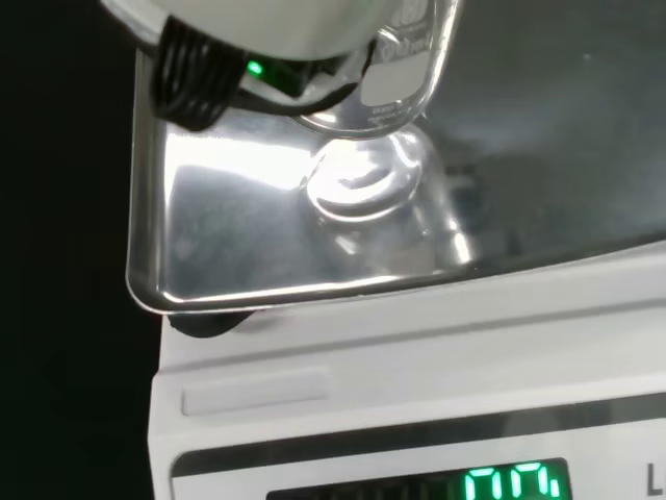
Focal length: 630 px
Between the point at (x=36, y=117) and the point at (x=92, y=480), the more distant from the lens is the point at (x=36, y=117).
Between the point at (x=66, y=392) and the point at (x=82, y=199), the more distant from the lens is the point at (x=82, y=199).
Between the point at (x=56, y=214) and the point at (x=61, y=446), the more distant from the lens is the point at (x=56, y=214).
